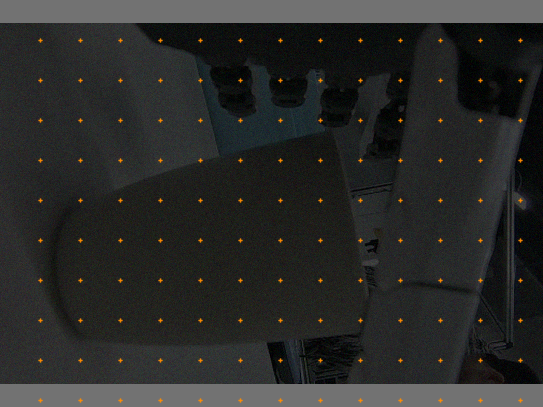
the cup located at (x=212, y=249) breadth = 64 mm
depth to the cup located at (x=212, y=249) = 159 mm
